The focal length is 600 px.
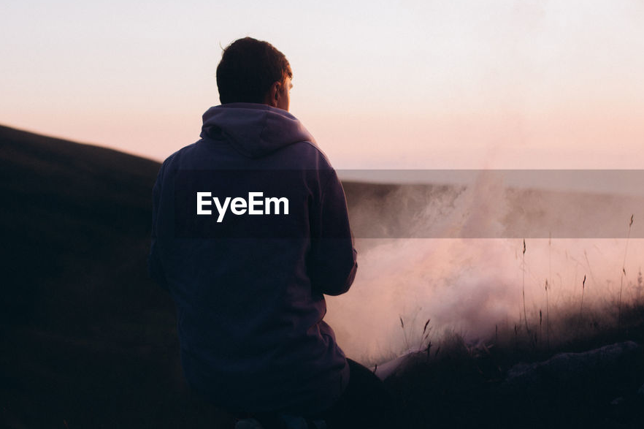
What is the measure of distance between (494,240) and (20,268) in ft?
43.2

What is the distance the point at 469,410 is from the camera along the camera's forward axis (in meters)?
3.88

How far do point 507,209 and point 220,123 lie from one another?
23.8ft

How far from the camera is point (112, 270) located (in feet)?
59.5

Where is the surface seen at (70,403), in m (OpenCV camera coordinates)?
(-4.70, 3.53, 11.24)

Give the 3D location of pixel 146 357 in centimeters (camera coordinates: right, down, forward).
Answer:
(-393, 318, 1346)

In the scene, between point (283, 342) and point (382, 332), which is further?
point (382, 332)

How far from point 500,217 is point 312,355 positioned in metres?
7.02

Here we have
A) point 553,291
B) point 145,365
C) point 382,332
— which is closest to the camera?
point 553,291

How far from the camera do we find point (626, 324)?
489cm

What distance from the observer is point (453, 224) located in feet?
31.8

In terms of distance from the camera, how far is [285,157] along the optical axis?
2.78 m

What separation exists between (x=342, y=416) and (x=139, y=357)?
36.9ft

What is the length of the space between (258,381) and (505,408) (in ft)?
6.11

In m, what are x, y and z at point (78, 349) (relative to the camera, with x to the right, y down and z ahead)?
(-5.48, 3.04, 13.52)

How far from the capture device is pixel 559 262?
30.2 ft

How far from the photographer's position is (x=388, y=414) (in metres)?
3.41

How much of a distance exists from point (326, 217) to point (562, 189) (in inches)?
440

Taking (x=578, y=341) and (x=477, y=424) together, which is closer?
(x=477, y=424)

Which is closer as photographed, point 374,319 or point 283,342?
point 283,342

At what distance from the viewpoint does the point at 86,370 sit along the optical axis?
1265cm

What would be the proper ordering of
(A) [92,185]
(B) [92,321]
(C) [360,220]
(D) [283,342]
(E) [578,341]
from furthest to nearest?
(C) [360,220] > (A) [92,185] > (B) [92,321] > (E) [578,341] > (D) [283,342]

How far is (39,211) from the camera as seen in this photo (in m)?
20.2
